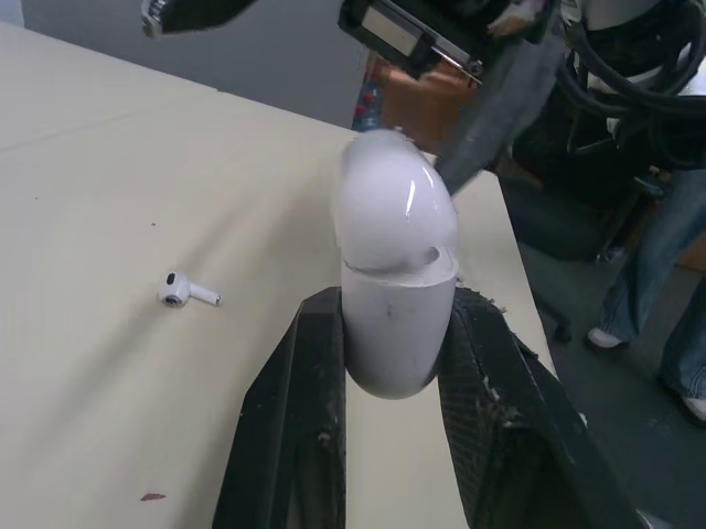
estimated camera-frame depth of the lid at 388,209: 0.067 m
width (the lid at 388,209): 0.019 m
